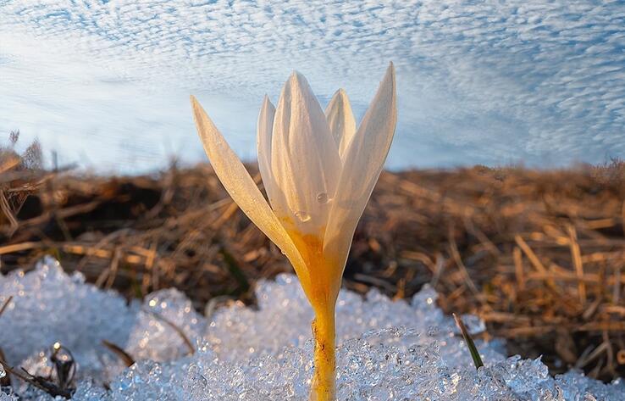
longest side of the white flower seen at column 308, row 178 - 0.07 m
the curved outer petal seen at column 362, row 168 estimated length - 0.04 m
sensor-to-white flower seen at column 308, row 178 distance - 0.25 m
